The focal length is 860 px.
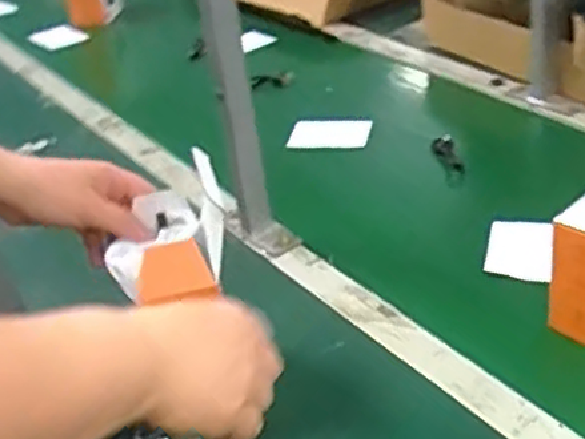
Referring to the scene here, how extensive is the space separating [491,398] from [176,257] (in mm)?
265

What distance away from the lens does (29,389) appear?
377mm

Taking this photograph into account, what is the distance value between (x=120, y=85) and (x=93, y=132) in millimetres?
412

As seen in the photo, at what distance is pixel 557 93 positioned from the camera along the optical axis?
1042 mm

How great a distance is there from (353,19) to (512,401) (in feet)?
2.763

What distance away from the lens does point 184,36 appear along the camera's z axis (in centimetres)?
153.2

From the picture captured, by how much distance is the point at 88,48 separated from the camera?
4.847 ft

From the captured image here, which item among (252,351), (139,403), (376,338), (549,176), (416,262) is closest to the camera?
(139,403)

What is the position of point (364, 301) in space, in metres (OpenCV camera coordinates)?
(0.065, 0.074, 0.775)

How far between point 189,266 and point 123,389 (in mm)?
213

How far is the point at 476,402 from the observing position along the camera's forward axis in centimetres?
65.5

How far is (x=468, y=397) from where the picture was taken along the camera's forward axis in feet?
2.169

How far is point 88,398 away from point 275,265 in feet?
1.471

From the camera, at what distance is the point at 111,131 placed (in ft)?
3.758

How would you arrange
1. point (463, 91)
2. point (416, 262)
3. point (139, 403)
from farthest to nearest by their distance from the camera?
1. point (463, 91)
2. point (416, 262)
3. point (139, 403)

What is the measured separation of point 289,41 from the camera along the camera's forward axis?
1352mm

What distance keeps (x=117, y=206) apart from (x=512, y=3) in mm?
652

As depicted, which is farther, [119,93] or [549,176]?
[119,93]

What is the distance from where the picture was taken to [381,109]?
4.102 feet

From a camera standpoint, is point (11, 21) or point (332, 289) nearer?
point (332, 289)

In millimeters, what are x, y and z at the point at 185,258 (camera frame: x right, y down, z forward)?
(-77, 29, 637)

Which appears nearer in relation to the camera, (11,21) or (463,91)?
(463,91)

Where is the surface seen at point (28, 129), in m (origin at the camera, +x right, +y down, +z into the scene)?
(-0.352, -0.120, 1.185)
